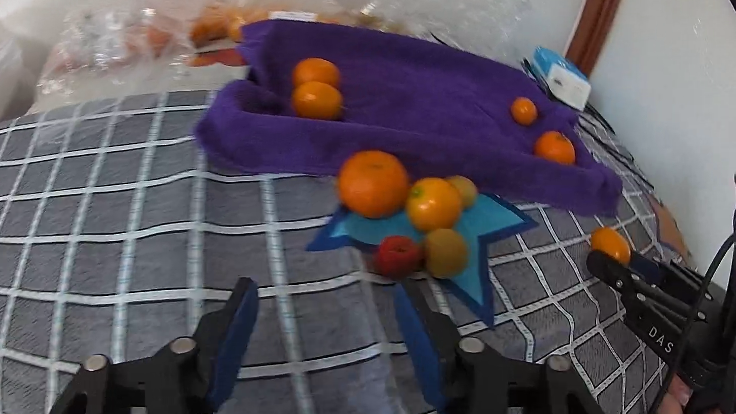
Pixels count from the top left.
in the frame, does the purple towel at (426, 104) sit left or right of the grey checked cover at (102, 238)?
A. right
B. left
A
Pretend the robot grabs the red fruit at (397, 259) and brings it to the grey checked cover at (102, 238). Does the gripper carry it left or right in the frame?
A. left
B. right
A
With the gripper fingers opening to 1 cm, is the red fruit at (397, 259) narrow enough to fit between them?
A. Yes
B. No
B
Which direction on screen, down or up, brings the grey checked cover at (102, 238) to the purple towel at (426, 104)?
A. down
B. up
B
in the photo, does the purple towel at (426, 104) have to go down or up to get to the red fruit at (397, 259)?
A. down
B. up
A
